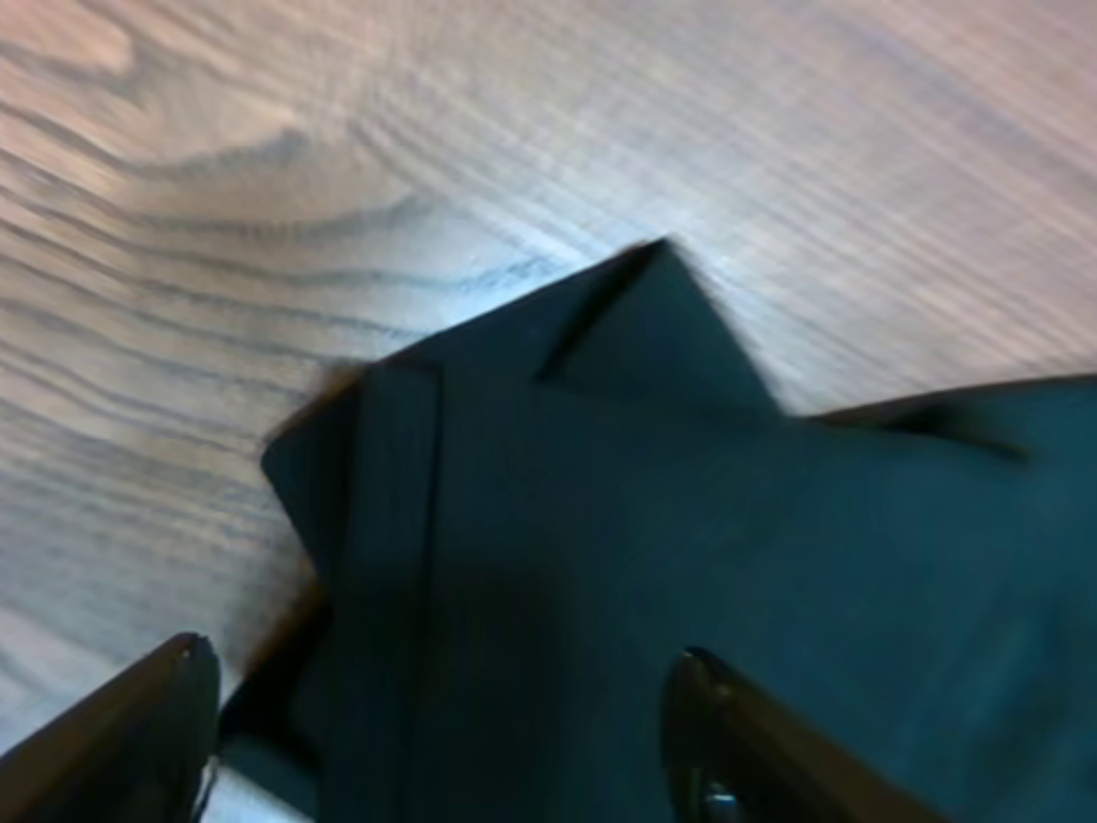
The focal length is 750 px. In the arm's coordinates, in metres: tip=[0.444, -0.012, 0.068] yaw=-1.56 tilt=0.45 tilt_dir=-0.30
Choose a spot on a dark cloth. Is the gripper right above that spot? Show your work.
Dark cloth: at (572, 513)
Where the gripper would land: (394, 555)
Offset right in the image ~ 0.041 m
Offset up in the image ~ 0.010 m
Image right, in the arm's axes = (cos(yaw), sin(yaw)) = (cos(-1.56), sin(-1.56)) = (0.011, -1.000)
Image up, in the arm's axes = (-sin(yaw), cos(yaw)) = (1.000, 0.011)
Move = offset right * image right + offset up * image up = 0.041 * (0.011, -1.000) + 0.010 * (1.000, 0.011) = (0.010, -0.041) m
New position = tip + move = (0.444, -0.012) + (0.010, -0.041) = (0.454, -0.053) m
Distance to move = sqrt(0.010**2 + (-0.041)**2) = 0.042 m
Lined up (within 0.02 m)? 0.042 >= 0.02, so no
